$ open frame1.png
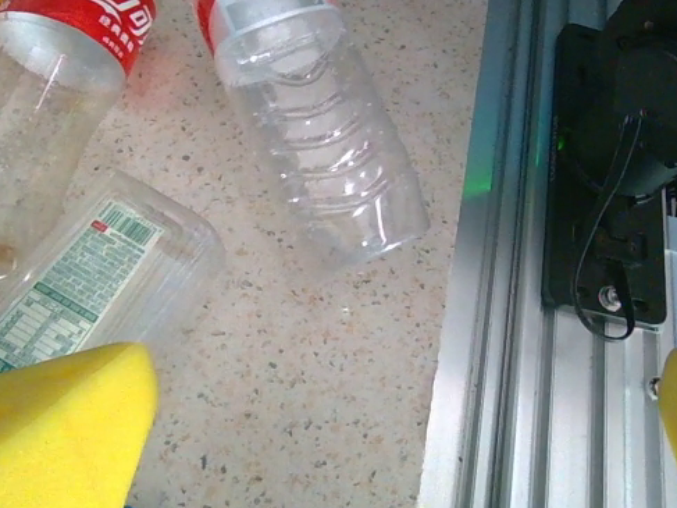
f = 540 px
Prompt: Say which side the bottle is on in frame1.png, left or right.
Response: left

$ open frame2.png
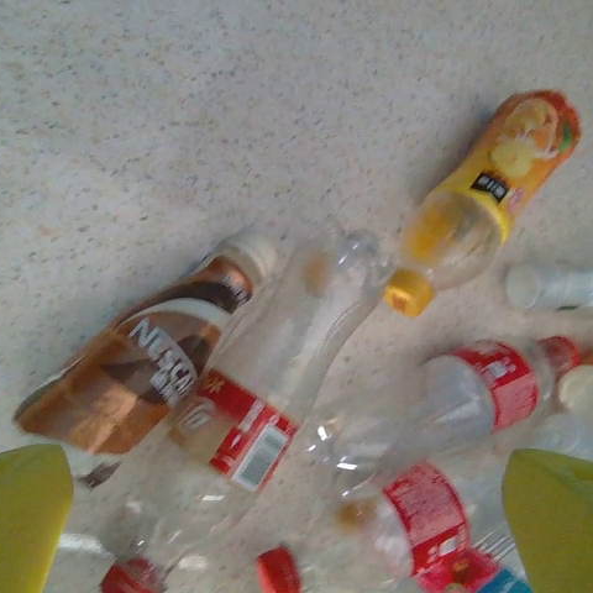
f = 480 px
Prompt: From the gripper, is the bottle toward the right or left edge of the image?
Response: right

